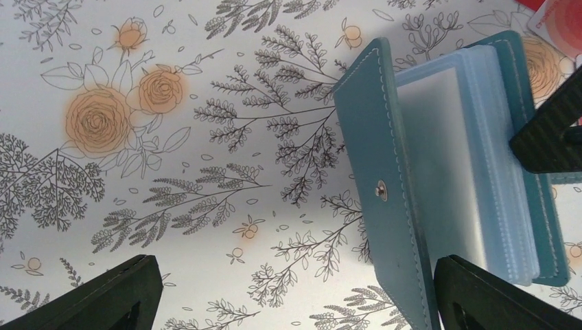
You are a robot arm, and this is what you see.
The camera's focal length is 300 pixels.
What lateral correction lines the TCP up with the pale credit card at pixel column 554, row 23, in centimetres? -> The left/right displacement of the pale credit card at pixel column 554, row 23 relative to the tool tip is 15.4 cm right.
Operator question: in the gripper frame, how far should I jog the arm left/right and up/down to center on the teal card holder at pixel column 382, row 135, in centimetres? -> Aligning the claw with the teal card holder at pixel column 382, row 135 in the tool frame takes 3.0 cm right and 3.6 cm up.
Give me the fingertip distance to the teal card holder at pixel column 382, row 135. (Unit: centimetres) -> The separation between the fingertips and the teal card holder at pixel column 382, row 135 measures 5.4 cm.
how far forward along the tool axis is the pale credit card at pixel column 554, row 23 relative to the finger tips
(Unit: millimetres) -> The approach depth from the fingertips to the pale credit card at pixel column 554, row 23 is about 126 mm.
